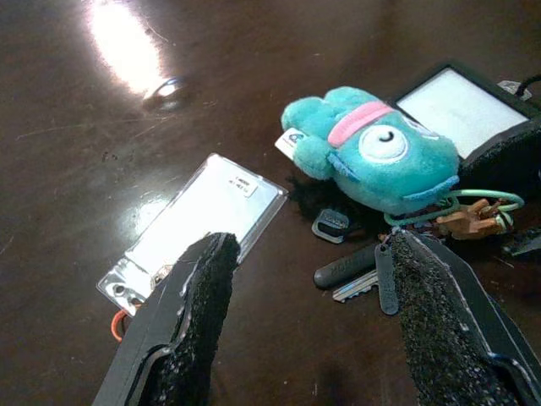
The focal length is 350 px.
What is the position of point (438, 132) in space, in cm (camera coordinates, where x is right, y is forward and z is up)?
(10.8, 22.6, 4.6)

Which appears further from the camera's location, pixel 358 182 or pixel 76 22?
pixel 76 22

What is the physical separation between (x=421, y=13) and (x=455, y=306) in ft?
1.015

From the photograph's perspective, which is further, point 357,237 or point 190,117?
point 190,117

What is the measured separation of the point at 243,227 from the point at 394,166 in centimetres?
9.6

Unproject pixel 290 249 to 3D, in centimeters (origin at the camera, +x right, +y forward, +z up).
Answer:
(1.0, 20.3, -2.7)

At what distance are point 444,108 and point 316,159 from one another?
0.362 feet

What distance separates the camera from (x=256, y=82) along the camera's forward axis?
0.283 meters

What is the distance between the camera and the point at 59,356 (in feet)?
0.616

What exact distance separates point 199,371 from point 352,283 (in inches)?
4.97

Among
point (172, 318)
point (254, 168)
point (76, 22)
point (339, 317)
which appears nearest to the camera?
point (172, 318)

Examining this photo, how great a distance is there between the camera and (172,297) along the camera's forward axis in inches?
2.93

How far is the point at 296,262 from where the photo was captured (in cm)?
19.8

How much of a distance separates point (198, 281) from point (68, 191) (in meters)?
0.223

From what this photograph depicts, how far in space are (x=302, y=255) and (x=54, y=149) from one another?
0.223 metres

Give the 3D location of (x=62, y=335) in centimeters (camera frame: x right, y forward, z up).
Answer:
(-12.0, 19.4, -7.5)

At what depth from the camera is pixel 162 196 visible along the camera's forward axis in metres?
0.234

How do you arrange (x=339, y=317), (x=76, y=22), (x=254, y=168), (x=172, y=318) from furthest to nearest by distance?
(x=76, y=22) > (x=254, y=168) > (x=339, y=317) > (x=172, y=318)

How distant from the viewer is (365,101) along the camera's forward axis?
201 mm

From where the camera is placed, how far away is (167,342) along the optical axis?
65 millimetres

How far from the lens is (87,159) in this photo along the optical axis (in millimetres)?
267

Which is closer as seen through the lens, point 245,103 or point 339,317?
point 339,317

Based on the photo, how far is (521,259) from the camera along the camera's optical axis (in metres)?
0.184
